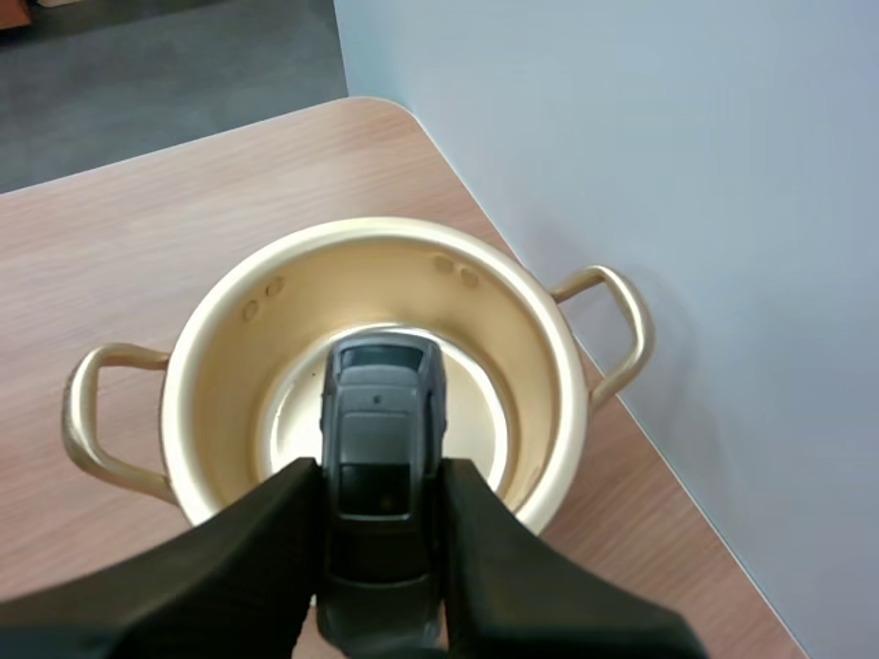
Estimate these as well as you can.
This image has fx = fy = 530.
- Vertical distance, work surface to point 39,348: 0.000 m
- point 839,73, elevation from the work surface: 0.188 m
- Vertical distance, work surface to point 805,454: 0.086 m
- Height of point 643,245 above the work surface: 0.095 m
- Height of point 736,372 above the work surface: 0.087 m
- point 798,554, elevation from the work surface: 0.045 m
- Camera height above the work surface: 0.262 m
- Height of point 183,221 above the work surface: 0.000 m
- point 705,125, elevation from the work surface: 0.154 m
